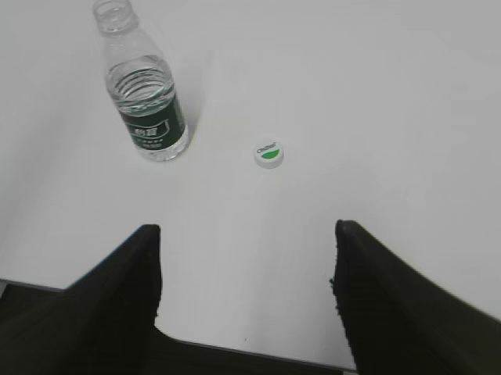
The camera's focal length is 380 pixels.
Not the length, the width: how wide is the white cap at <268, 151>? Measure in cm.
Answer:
3.1 centimeters
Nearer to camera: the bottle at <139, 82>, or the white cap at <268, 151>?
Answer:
the bottle
